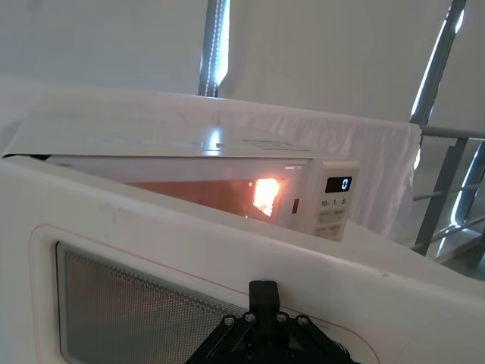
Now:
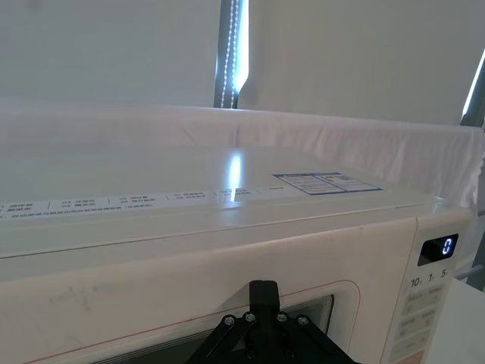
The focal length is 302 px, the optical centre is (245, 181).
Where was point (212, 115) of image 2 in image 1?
[199, 102]
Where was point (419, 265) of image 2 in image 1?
[326, 192]
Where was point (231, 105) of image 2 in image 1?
[213, 94]
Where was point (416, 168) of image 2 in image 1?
[361, 154]
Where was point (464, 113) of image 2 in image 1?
[411, 112]
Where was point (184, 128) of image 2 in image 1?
[178, 110]
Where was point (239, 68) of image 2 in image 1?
[220, 66]
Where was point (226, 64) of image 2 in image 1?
[210, 61]
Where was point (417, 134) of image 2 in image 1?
[362, 126]
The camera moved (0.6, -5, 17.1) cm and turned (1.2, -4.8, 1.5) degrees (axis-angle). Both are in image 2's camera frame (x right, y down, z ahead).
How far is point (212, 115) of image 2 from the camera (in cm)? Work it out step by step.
In image 1: (199, 102)
Lens distortion: small
Corrected for the turn = (199, 102) rotated by (-1.2, 4.8, -1.5) degrees = (223, 110)
Shift in x = 223 - 212 = 11 px
Pixels from centre = 223 - 245 = -22 px
Depth = (focal length * move right - pixels from centre * move ahead) / shift = (302 * 0.6 - (-22) * 17.1) / 11 = (181.2 - (-376.2)) / 11 = 557.4 / 11 = 50.7 cm
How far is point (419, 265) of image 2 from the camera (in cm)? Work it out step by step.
In image 1: (326, 192)
Lens distortion: small
Corrected for the turn = (326, 192) rotated by (-1.2, 4.8, -1.5) degrees = (354, 196)
Shift in y = 196 - 265 = -69 px
Pixels from centre = 196 - 181 = 15 px
Depth = (focal length * move down - pixels from centre * move ahead) / shift = (302 * (-5) - 15 * 17.1) / (-69) = (-1510 - 256.5) / (-69) = -1766.5 / (-69) = 25.6 cm
